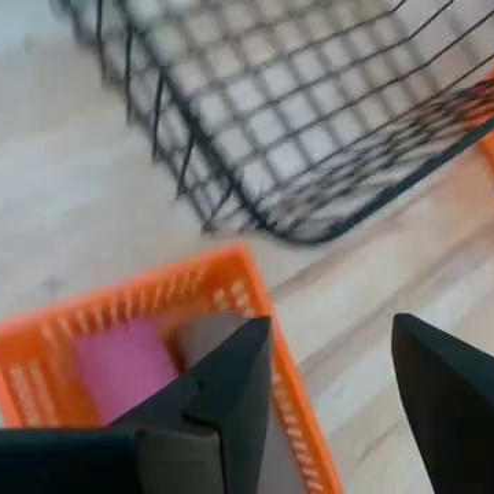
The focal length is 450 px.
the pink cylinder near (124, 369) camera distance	20.3 cm
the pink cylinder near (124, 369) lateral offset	8.7 cm left
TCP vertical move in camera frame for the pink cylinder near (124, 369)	Down
